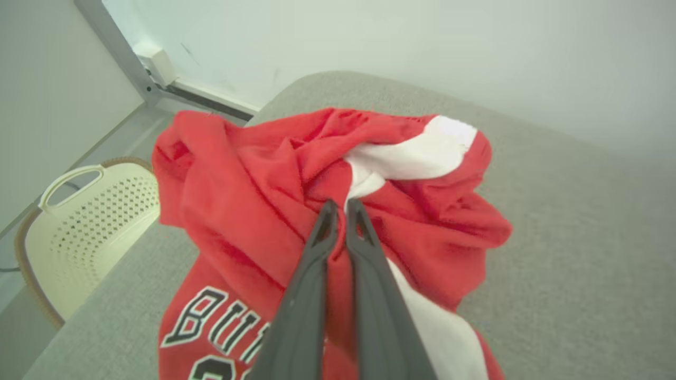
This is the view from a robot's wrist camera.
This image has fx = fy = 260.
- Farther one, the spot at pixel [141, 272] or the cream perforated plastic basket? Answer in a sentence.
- Between the spot at pixel [141, 272] and the cream perforated plastic basket, the object deeper in the scene is the cream perforated plastic basket.
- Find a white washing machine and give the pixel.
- The camera can't see the white washing machine from here.
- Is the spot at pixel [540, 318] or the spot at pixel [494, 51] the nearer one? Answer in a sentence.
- The spot at pixel [540, 318] and the spot at pixel [494, 51] differ in depth, and the closer of them is the spot at pixel [540, 318].
